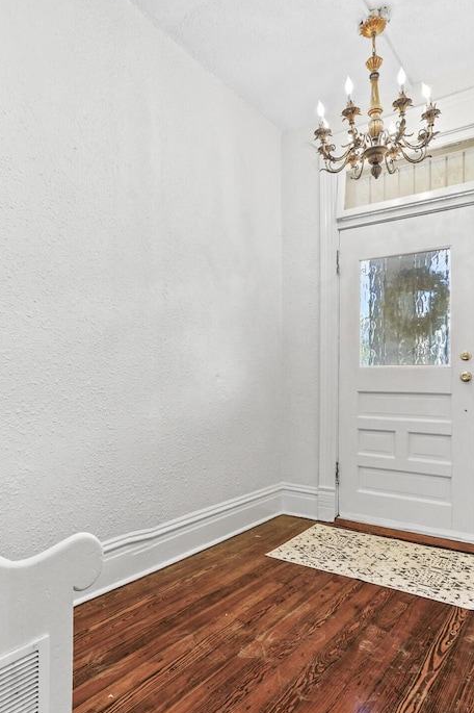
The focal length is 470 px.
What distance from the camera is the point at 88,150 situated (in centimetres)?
220

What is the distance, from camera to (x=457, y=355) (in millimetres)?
2810

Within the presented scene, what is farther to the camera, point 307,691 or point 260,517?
point 260,517

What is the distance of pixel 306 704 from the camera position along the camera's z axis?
1.31 m

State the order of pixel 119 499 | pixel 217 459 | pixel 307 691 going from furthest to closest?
pixel 217 459
pixel 119 499
pixel 307 691

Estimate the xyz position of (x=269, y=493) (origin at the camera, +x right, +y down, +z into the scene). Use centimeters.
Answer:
(24, 98, 327)

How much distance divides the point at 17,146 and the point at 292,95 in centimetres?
195

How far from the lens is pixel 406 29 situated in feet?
8.52

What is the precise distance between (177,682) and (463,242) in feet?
8.87

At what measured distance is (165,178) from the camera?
2.58 meters

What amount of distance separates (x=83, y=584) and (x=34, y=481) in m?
0.85

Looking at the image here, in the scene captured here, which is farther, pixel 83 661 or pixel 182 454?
pixel 182 454

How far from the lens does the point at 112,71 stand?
7.64 ft

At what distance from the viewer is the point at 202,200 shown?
282cm

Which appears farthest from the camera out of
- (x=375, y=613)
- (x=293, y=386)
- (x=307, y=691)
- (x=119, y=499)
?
(x=293, y=386)

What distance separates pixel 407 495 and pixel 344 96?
8.63 feet

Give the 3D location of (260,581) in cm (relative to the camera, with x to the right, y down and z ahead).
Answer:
(12, 109, 221)

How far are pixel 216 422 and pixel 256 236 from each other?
4.29 ft

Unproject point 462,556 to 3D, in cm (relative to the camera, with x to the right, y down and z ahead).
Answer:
(127, 112, 252)

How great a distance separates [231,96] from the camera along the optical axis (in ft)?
10.2

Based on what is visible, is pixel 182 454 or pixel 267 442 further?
pixel 267 442

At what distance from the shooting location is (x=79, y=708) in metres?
1.31

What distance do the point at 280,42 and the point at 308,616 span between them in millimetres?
2916
